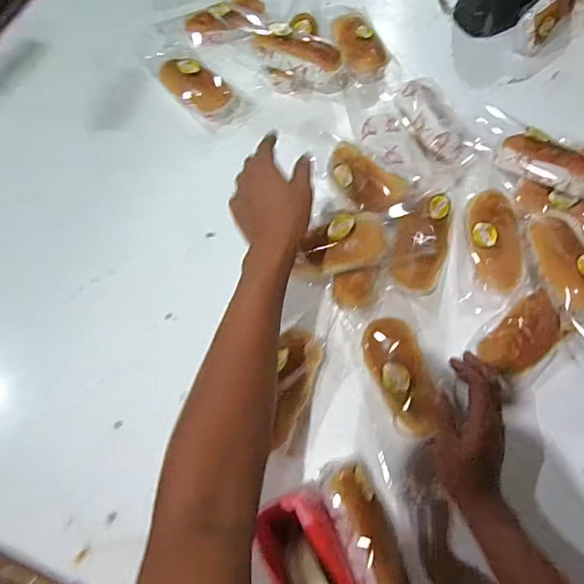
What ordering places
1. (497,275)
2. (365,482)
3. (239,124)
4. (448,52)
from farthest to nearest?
(448,52) → (239,124) → (497,275) → (365,482)

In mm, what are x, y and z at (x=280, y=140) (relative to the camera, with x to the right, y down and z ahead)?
(-18, -230, 708)

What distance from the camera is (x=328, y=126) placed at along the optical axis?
70.4cm

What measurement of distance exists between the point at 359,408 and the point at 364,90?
1.623 ft

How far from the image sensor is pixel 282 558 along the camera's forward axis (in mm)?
423

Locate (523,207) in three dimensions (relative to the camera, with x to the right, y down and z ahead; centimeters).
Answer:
(31.5, -11.5, 63.4)

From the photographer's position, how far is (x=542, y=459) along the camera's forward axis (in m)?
0.53

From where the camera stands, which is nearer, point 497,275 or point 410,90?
point 497,275

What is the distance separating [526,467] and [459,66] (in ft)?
2.17

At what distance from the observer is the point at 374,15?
887mm

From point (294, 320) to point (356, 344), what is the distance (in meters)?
0.08

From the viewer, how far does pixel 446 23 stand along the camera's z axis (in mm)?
855

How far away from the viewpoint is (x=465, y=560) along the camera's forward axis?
501mm

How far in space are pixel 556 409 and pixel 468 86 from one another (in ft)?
1.84

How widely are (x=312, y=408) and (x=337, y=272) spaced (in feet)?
0.56

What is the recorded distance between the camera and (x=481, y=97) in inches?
31.44

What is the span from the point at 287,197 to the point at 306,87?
0.40 metres

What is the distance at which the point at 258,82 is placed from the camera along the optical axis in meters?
0.78

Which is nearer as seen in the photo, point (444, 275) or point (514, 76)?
point (444, 275)

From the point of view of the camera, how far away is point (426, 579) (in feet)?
1.65

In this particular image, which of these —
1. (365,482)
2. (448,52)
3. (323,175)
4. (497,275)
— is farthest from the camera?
(448,52)

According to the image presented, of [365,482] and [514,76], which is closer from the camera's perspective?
[365,482]

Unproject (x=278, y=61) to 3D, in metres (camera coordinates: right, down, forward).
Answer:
(-0.021, -0.364, 0.735)
